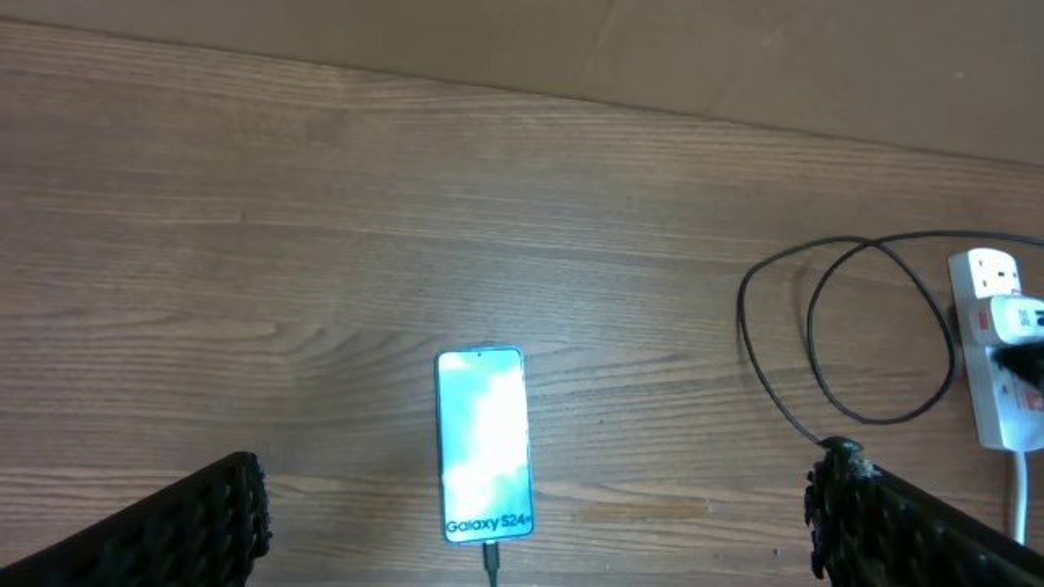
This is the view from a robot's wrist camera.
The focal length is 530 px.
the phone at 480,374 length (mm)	158
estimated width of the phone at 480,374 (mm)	75
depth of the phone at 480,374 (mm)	464
